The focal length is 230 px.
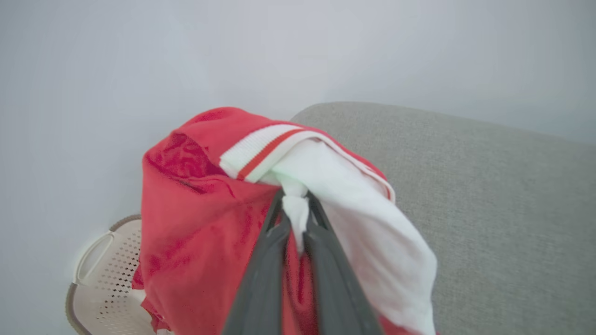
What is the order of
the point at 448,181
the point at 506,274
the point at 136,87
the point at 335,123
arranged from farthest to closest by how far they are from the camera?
the point at 136,87
the point at 335,123
the point at 448,181
the point at 506,274

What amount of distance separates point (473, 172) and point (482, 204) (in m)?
0.04

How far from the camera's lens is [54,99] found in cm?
34.4

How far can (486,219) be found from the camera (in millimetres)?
212

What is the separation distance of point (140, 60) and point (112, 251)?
42.0cm

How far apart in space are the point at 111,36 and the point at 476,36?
58.6 centimetres

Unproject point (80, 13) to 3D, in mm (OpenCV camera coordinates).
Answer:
(-342, -236, 340)

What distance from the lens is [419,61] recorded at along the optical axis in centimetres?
35.3

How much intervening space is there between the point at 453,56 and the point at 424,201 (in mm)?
242

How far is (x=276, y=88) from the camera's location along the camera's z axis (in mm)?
526

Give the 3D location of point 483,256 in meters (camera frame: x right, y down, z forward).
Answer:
(0.165, 0.084, 0.194)

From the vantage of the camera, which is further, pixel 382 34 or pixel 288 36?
pixel 288 36

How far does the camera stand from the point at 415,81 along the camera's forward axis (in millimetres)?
380

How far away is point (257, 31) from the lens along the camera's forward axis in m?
0.43

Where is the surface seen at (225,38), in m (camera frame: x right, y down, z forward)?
(-0.146, -0.256, 0.472)

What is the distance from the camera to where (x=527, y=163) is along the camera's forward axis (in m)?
0.24

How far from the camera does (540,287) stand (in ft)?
0.57

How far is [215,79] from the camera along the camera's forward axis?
588 millimetres

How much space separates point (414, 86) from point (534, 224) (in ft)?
0.87

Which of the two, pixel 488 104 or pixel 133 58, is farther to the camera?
pixel 133 58

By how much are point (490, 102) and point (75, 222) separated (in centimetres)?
77.4

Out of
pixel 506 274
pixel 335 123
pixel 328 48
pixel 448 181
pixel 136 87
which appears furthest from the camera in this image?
pixel 136 87
